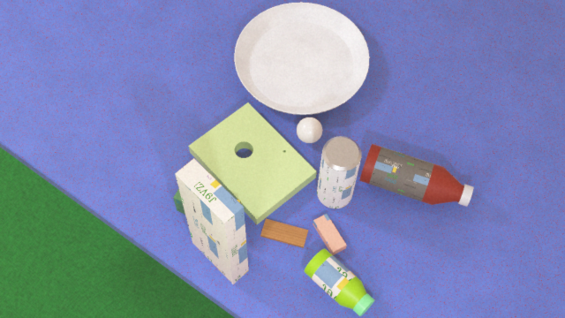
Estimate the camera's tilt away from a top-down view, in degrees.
27 degrees
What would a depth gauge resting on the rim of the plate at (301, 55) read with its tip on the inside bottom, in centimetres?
2.3 centimeters
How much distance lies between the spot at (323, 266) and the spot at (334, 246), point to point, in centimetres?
5.2 centimeters
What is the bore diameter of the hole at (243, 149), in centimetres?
2.9 centimeters
